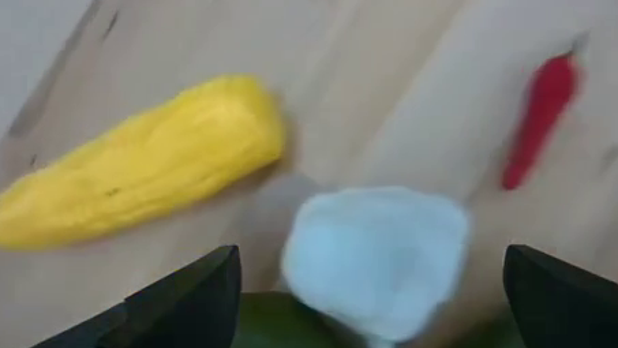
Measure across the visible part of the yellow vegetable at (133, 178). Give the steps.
Actual size: about 3.4 cm
Edges: (110, 129), (153, 218)
Apparent size = sqrt((153 - 110)^2 + (218 - 129)^2) = 99 px
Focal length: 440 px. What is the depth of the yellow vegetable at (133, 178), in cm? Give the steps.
Depth = focal length * actual size / apparent size = 440 * 3.4 / 99 = 15.1 cm
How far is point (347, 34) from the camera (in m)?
0.18
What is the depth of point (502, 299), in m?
0.17
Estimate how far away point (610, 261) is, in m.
0.17
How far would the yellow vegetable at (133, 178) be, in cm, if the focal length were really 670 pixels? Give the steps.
Depth = focal length * actual size / apparent size = 670 * 3.4 / 99 = 23.0 cm
